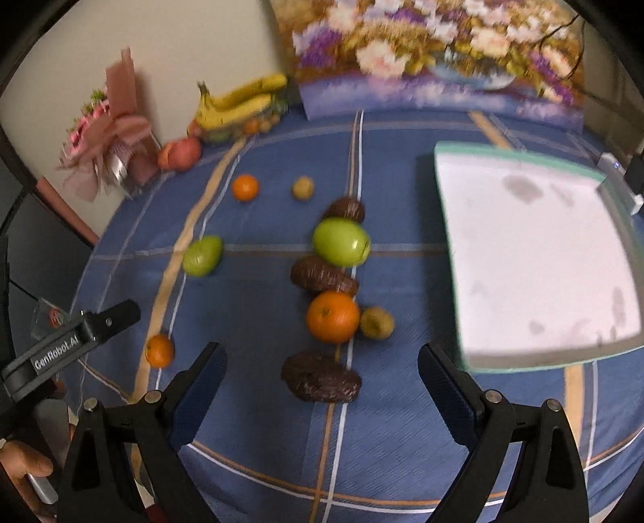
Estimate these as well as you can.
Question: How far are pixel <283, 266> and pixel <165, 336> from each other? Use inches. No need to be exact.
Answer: That's roughly 6 inches.

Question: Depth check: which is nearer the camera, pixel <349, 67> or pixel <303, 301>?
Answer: Pixel <303, 301> is nearer.

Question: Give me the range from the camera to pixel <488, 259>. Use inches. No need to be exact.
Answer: Around 7 inches.

